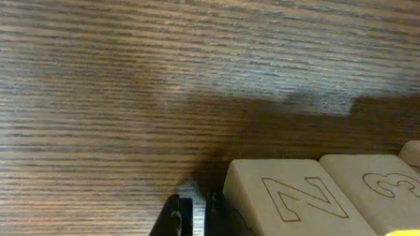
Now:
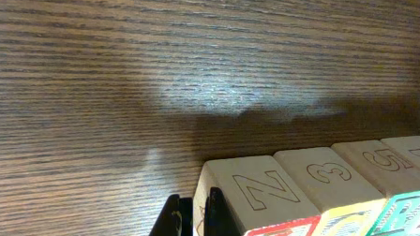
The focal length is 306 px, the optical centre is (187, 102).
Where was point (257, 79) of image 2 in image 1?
[283, 55]
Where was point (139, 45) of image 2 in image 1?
out of view
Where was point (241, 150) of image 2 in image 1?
[263, 148]
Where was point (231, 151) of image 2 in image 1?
[249, 147]
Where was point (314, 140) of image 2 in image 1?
[362, 145]
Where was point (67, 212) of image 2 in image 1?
[54, 198]
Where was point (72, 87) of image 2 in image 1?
[52, 47]
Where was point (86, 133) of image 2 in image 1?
[71, 106]
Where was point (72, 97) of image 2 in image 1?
[53, 60]
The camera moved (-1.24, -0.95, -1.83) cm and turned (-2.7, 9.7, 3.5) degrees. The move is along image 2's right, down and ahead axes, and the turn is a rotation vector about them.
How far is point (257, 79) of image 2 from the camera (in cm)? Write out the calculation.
Match in image 1: (283, 55)
Lens distortion: small
Corrected for the turn = (283, 55) rotated by (2.7, -9.7, -3.5) degrees = (226, 38)
Disparity in y = 38 - 79 = -41 px
Pixels from centre = 38 - 102 = -64 px
Depth = (focal length · move down - pixels from centre · move ahead) / disparity = (306 · (-0.95) - (-64) · (-1.83)) / (-41) = (-290.7 - 117.12) / (-41) = -407.82 / (-41) = 9.9 cm
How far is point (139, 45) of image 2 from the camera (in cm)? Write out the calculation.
Match in image 1: out of view, so can't triangulate
Estimated depth ≈ 8.1 cm
